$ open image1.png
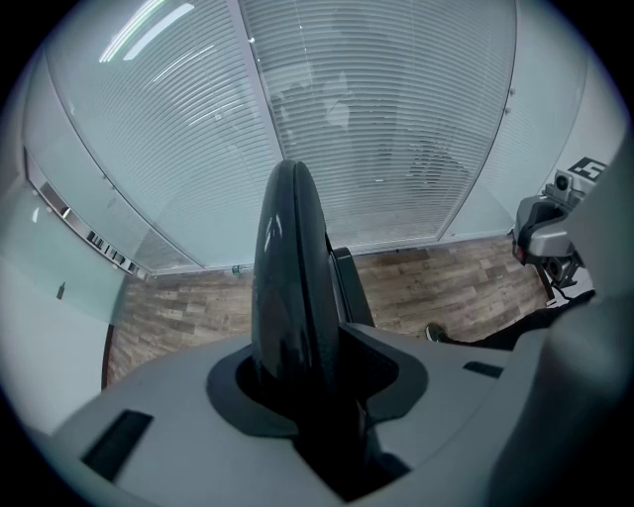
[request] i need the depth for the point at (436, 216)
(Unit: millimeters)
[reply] The depth is 911 millimeters.
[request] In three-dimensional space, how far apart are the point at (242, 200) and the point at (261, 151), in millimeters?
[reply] About 298 millimeters apart.
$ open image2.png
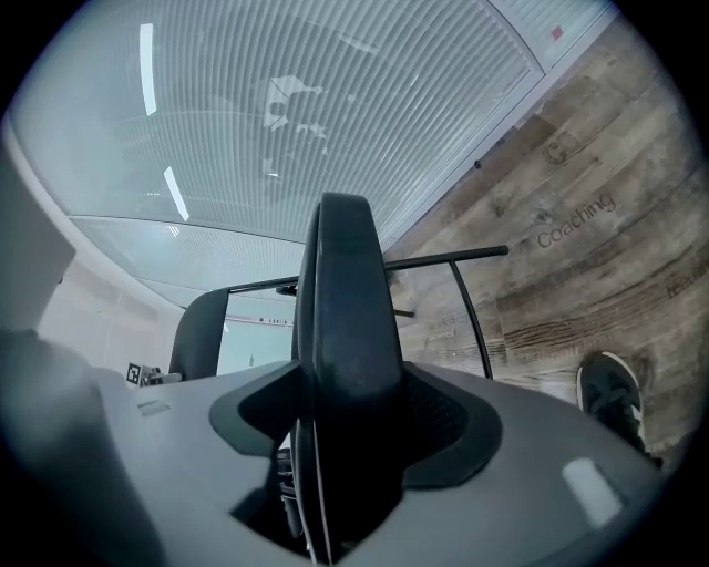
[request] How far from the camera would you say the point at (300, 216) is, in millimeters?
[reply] Roughly 694 millimeters.
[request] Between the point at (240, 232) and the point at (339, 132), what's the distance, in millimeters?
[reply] My estimate is 649 millimeters.
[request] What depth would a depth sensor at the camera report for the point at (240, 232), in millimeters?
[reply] Maybe 726 millimeters.
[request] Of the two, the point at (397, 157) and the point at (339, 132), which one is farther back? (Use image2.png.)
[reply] It would be the point at (397, 157).
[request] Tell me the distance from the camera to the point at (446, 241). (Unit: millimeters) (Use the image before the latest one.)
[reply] Roughly 1109 millimeters.
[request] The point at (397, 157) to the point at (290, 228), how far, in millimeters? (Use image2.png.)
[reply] roughly 550 millimeters
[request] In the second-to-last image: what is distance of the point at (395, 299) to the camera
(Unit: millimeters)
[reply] It's roughly 954 millimeters from the lens.
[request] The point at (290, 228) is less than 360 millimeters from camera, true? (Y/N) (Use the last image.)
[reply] N.
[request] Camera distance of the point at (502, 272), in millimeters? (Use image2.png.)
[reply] Around 333 millimeters.
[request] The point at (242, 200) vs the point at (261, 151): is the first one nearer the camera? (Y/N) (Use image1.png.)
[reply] N.
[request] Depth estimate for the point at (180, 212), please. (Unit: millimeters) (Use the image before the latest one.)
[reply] The depth is 728 millimeters.
